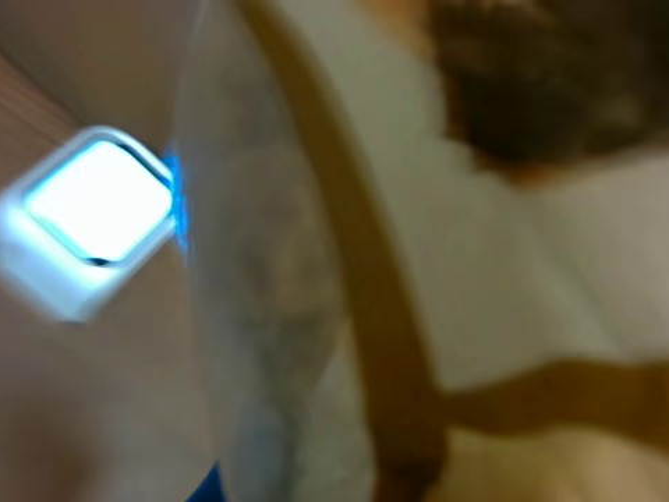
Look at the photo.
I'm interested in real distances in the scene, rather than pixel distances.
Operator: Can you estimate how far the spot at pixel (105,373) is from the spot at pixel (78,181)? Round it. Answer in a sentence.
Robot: The estimated distance from the spot at pixel (105,373) to the spot at pixel (78,181) is 14 centimetres.
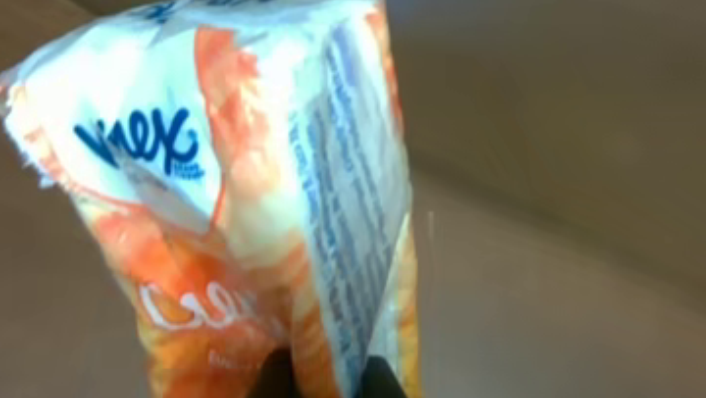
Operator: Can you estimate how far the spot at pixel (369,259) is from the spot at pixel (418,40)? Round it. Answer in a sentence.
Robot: The estimated distance from the spot at pixel (369,259) to the spot at pixel (418,40) is 31 centimetres.
